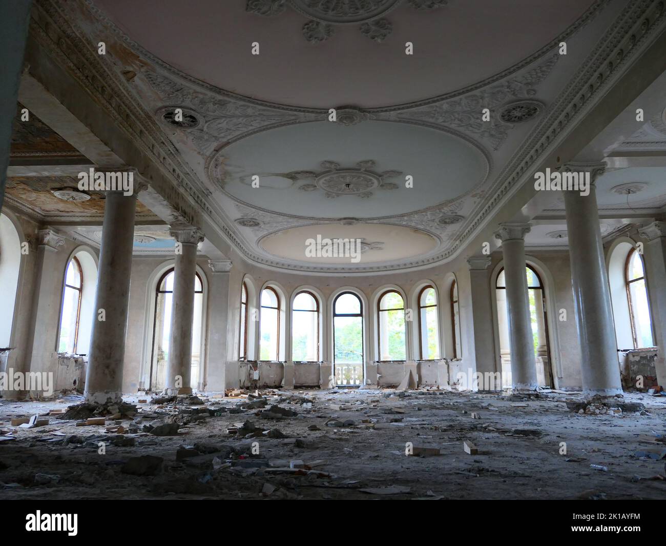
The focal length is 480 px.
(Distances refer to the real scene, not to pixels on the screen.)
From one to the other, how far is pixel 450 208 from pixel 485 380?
5.61m

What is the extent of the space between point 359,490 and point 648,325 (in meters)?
16.0

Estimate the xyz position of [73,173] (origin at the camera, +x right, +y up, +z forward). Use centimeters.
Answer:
(-502, 193, 924)

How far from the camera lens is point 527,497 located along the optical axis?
272 centimetres

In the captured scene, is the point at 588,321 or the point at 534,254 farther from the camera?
the point at 534,254

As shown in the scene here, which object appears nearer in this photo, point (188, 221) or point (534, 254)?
point (188, 221)

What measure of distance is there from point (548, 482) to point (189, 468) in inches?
99.0

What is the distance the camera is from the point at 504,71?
7285mm

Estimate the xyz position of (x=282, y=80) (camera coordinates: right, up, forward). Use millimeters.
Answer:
(-795, 2998, 7473)

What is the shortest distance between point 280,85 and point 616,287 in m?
13.6

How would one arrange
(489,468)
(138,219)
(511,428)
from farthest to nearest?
1. (138,219)
2. (511,428)
3. (489,468)

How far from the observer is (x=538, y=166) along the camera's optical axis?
9648 millimetres

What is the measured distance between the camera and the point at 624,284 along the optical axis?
15852 millimetres

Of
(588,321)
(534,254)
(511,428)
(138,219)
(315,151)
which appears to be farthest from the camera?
(534,254)

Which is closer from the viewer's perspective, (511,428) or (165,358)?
(511,428)

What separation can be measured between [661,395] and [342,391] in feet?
31.0

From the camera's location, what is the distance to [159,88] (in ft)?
24.8

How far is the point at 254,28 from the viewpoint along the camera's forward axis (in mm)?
6312

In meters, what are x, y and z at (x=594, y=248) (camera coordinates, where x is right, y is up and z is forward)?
(4.57, 0.43, 8.38)

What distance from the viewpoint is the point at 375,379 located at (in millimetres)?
20609

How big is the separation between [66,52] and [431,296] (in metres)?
16.7

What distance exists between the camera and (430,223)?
1501 cm
